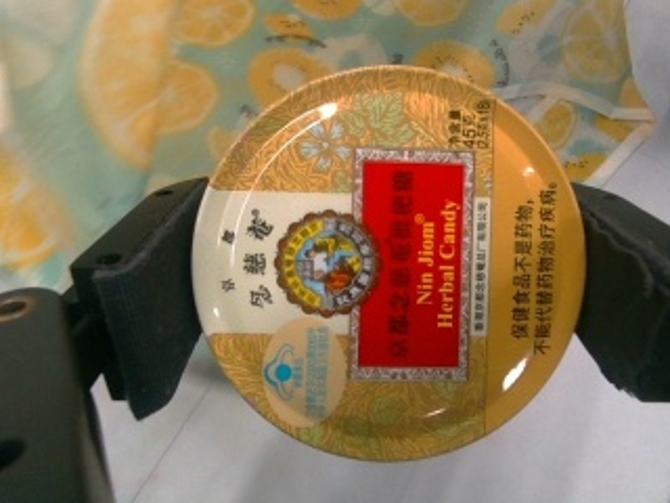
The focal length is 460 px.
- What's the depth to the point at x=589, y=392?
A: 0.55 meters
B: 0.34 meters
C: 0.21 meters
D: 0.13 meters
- C
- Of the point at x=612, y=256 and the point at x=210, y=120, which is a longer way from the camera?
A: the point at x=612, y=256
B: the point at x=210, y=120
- B
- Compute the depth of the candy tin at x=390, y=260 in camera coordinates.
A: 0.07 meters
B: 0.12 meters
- A
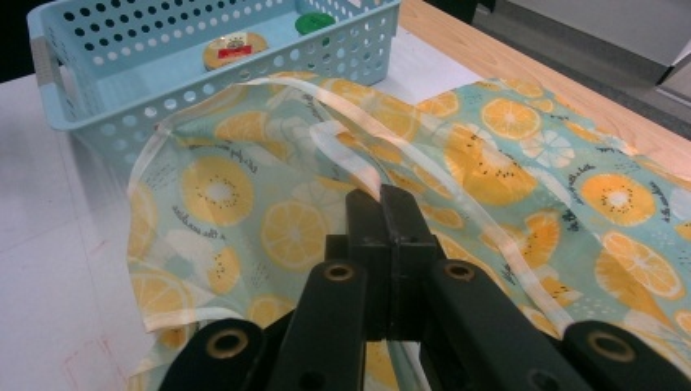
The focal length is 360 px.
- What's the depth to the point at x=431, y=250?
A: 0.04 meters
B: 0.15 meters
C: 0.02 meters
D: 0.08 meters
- D
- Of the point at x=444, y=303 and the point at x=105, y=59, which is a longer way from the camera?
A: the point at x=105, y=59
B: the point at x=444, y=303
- A
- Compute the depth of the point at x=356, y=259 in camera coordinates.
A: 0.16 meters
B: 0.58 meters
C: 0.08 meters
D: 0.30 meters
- C
